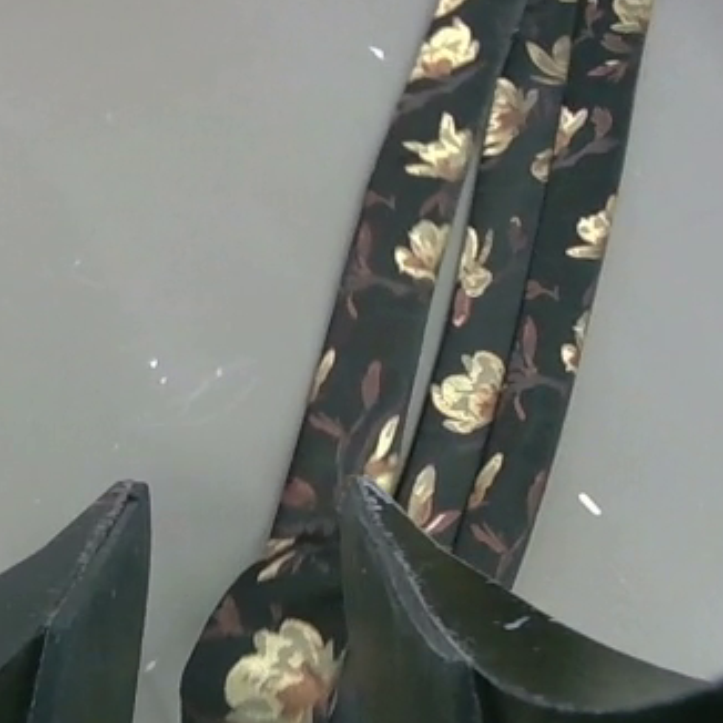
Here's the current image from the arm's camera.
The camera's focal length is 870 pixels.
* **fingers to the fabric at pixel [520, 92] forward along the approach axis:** 214 mm
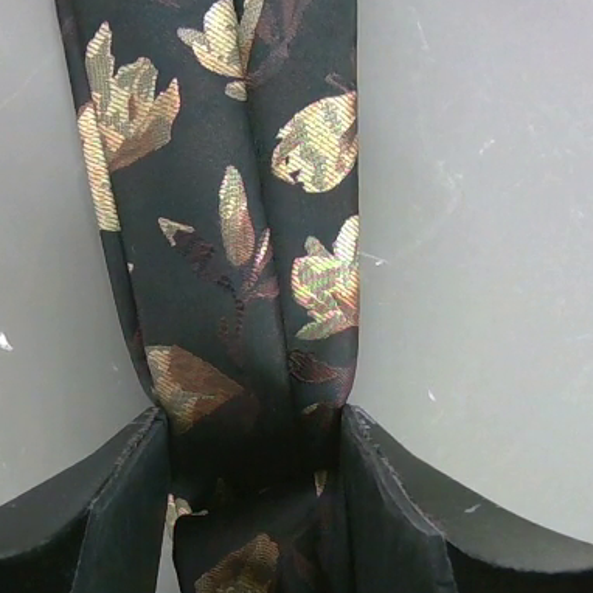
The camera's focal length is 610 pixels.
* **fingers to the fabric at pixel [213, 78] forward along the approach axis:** 33 mm
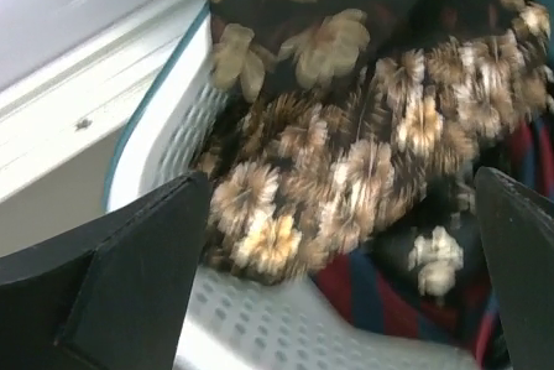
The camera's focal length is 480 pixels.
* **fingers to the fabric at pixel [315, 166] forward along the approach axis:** 50 mm
